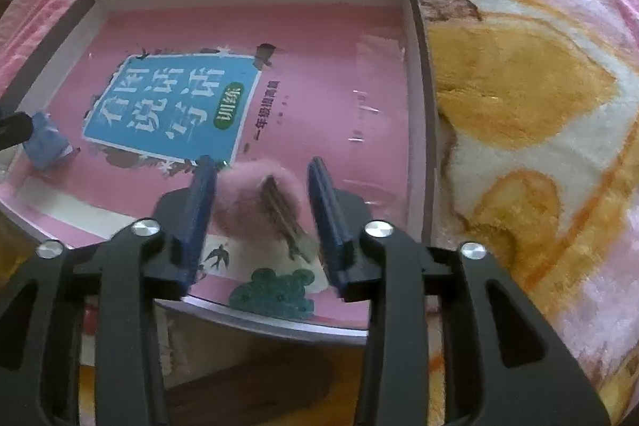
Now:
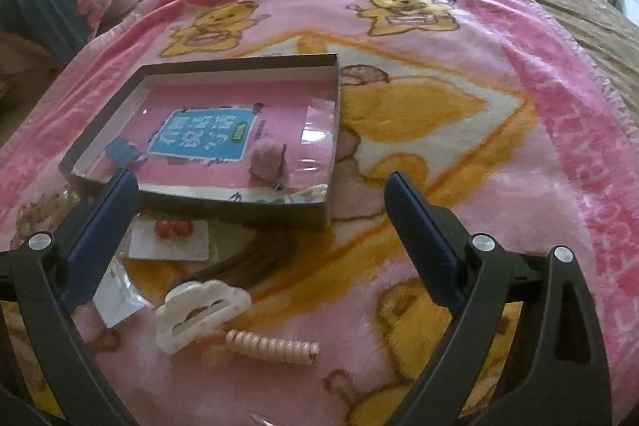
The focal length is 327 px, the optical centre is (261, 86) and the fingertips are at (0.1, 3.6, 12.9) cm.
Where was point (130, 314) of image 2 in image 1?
out of view
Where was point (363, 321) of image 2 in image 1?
out of view
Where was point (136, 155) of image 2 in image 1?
[60, 146]
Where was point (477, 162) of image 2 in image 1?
[616, 189]
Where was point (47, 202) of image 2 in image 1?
out of view
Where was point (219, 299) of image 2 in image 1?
out of view
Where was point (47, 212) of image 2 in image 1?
out of view
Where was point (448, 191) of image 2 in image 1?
[585, 247]
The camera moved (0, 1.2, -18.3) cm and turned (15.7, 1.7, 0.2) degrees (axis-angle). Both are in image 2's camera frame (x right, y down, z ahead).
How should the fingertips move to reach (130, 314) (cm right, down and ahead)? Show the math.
Same point in image 1: out of view, so can't triangulate
Estimated depth ≈ 19.2 cm
Right of the camera ≈ -10.1 cm
Down from the camera ≈ 17.7 cm
Offset = (right, down, depth) − fingertips = (-10.1, 17.7, 19.2) − (0.1, 3.6, 12.9) = (-10.2, 14.1, 6.3) cm
Between the fingers? no
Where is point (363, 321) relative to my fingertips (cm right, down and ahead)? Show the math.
Same point in image 1: out of view, so can't triangulate
Estimated depth ≈ 17.6 cm
Right of the camera ≈ 7.1 cm
Down from the camera ≈ 16.4 cm
Offset = (right, down, depth) − fingertips = (7.1, 16.4, 17.6) − (0.1, 3.6, 12.9) = (7.0, 12.8, 4.7) cm
Between the fingers? no
